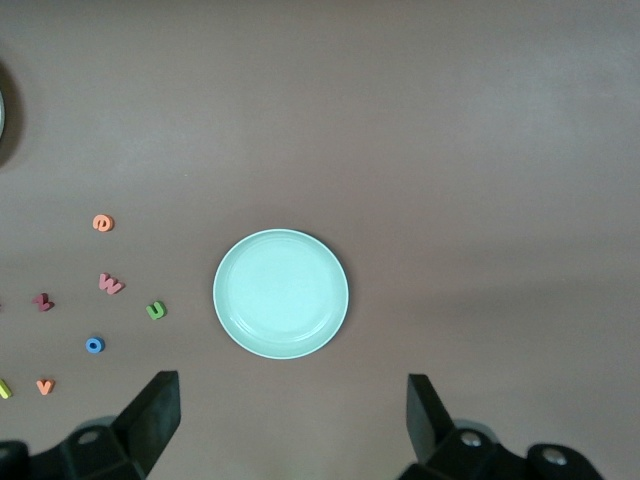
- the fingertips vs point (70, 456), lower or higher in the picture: higher
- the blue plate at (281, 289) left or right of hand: left
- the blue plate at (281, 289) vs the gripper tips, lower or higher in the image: higher
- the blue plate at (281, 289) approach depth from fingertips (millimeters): 421
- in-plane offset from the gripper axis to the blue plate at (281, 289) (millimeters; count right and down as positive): -47, 62
